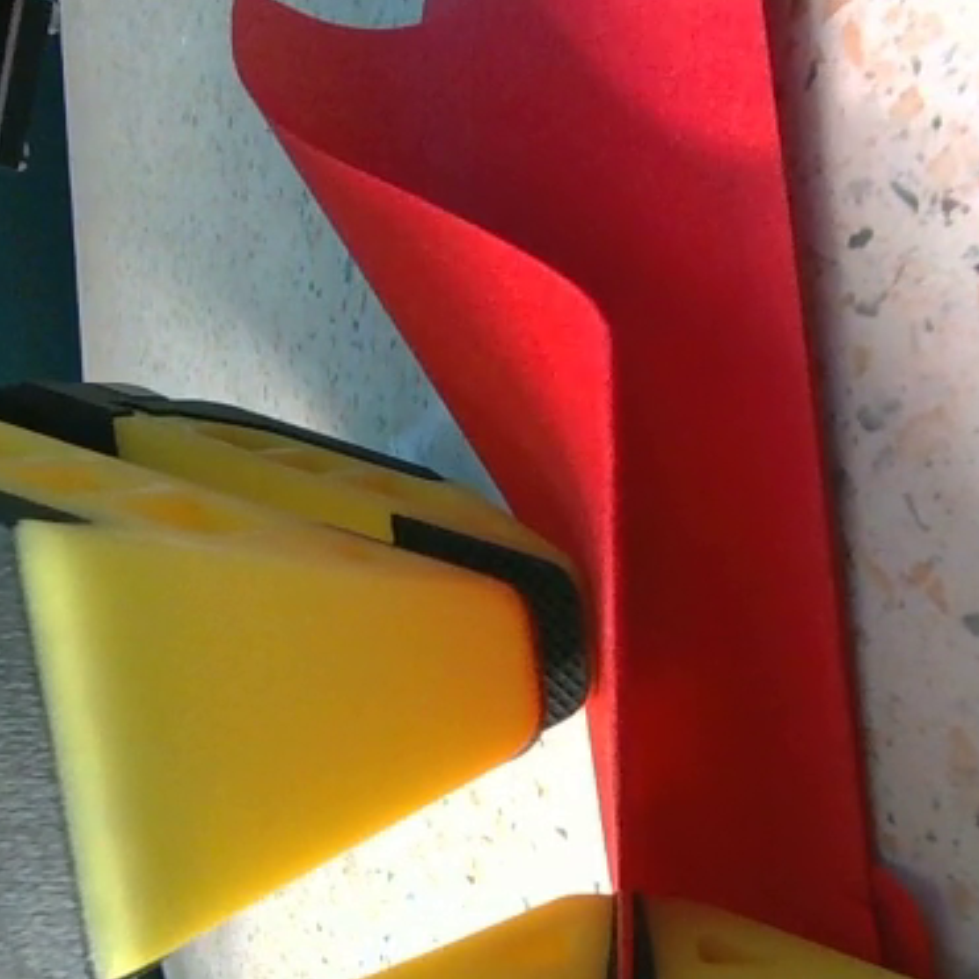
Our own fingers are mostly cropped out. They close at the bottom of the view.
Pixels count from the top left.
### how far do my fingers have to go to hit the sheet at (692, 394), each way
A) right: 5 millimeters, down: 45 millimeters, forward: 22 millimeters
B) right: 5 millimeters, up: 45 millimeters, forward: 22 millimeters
B)

